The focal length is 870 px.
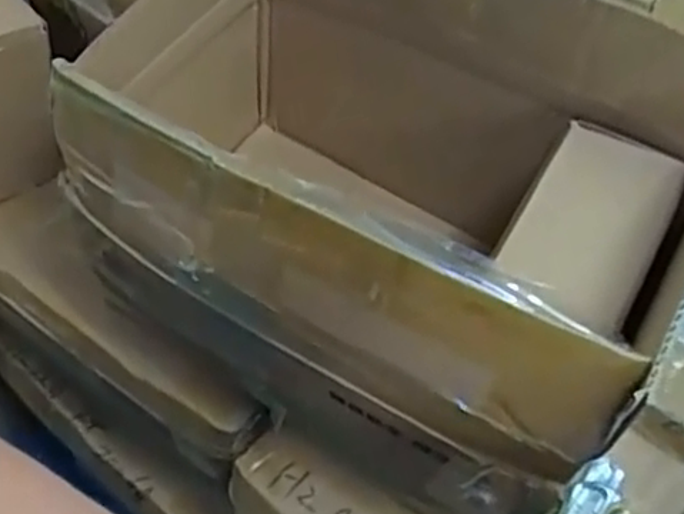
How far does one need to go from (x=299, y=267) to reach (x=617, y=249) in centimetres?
18.8

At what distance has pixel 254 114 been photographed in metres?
0.773

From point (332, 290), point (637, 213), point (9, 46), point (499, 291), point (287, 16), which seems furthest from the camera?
point (287, 16)

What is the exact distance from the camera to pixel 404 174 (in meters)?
0.768

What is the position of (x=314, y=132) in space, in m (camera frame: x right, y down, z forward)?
(-0.025, -0.112, 0.773)

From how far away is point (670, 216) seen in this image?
1.760 ft

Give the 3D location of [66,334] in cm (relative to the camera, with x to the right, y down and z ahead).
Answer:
(-22.9, 6.5, 70.1)

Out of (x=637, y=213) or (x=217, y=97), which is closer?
(x=637, y=213)

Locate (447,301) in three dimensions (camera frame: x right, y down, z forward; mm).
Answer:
(48, 21, 422)

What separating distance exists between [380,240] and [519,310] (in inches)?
2.70

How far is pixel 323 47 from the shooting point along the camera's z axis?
0.685 metres

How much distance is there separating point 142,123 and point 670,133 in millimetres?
321

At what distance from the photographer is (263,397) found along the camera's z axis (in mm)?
616

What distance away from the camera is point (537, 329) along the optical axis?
1.348ft

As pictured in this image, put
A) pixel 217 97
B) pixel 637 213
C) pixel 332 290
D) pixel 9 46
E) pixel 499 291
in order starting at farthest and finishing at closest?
1. pixel 217 97
2. pixel 9 46
3. pixel 637 213
4. pixel 332 290
5. pixel 499 291

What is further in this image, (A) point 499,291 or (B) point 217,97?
(B) point 217,97

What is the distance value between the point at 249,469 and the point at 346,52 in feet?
1.063

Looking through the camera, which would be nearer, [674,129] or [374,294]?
[374,294]

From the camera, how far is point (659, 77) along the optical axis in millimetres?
530

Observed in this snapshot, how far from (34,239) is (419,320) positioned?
41.3cm

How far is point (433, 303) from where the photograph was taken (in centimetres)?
42.6

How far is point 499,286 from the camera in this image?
406 millimetres

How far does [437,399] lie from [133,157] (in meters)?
0.207
